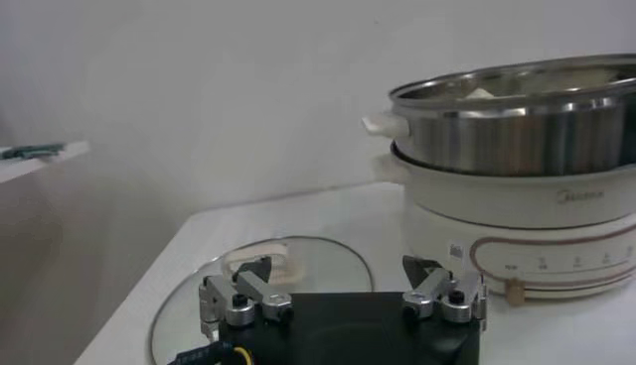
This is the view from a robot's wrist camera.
depth reading for the cover at (x=329, y=260)	47 centimeters
depth to point (x=341, y=44)	63 centimeters
point (x=190, y=229) depth (from camera)	65 centimeters
point (x=317, y=34) distance from viewpoint	62 centimeters
